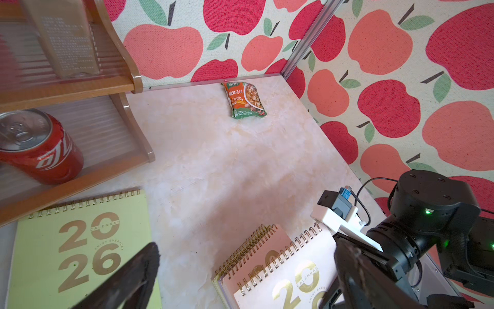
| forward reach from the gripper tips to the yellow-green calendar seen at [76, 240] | 11 cm. |
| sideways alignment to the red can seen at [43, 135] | Left 23 cm. |
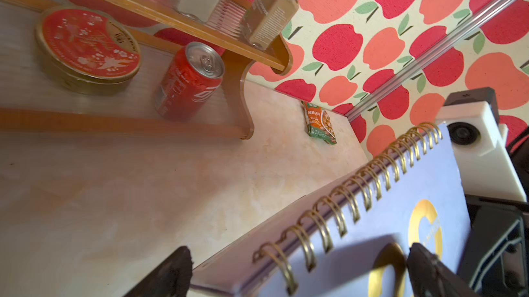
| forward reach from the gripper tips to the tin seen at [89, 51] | 21 cm. |
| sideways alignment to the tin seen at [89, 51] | Left 25 cm. |
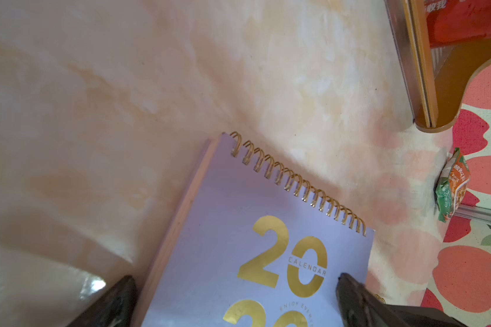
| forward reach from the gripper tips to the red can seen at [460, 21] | 16 cm. |
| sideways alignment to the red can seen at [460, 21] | Right 21 cm. |
